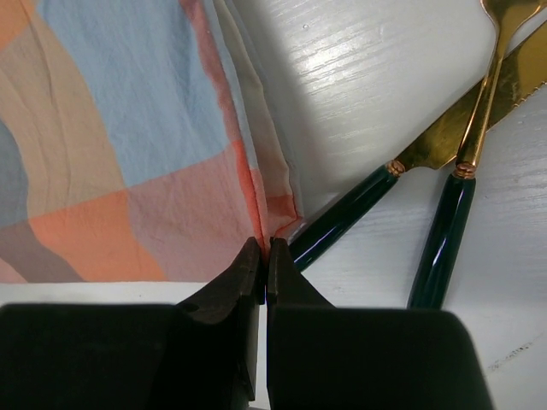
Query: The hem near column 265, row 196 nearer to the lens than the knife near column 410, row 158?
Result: no
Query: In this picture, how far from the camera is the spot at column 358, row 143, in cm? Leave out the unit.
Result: 14.9
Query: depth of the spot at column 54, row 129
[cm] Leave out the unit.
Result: 21.2
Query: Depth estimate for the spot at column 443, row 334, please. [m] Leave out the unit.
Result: 0.032
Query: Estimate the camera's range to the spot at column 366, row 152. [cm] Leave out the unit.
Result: 14.9
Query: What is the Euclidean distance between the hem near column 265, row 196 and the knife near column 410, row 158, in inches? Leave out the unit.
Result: 2.7
